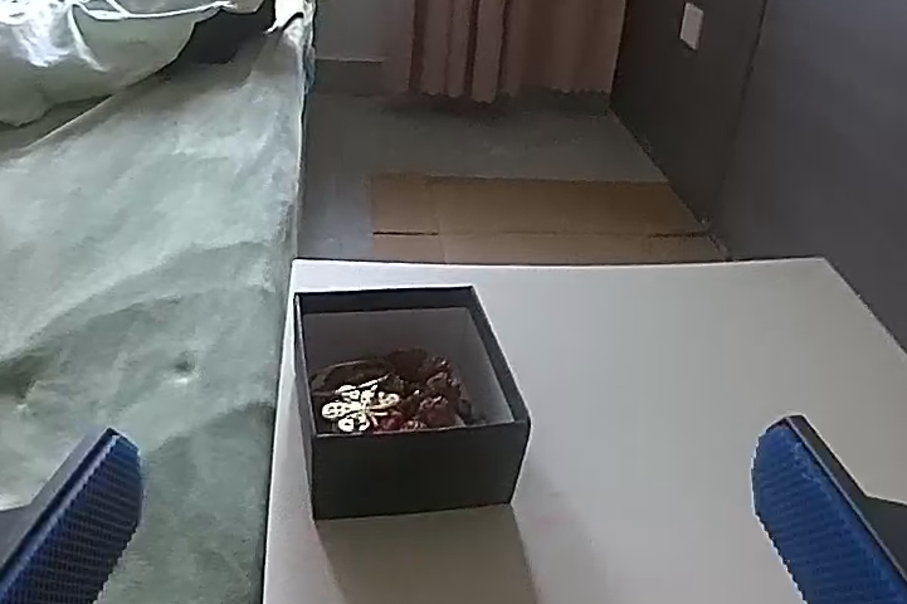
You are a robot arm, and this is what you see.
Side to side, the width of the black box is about 11.1 cm.
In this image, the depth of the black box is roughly 35.0 cm.
